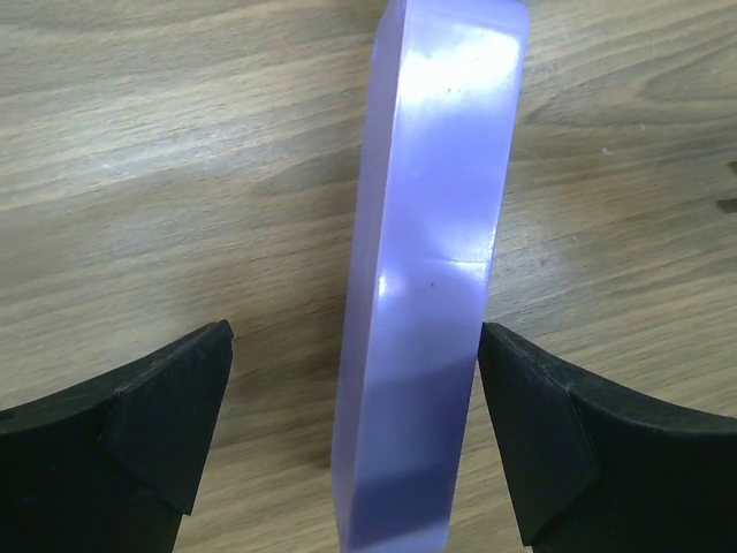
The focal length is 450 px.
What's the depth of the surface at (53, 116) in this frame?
137 mm

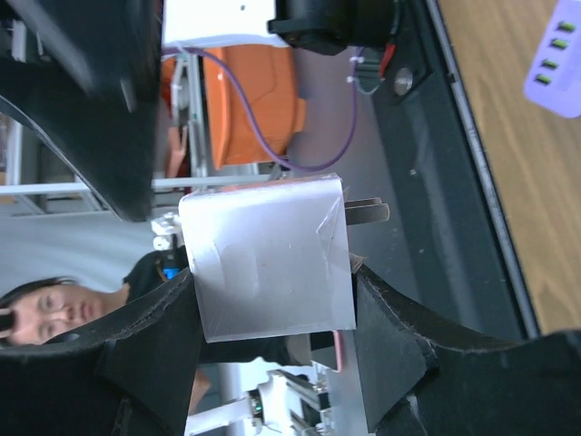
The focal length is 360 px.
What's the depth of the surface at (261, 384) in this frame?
1030 mm

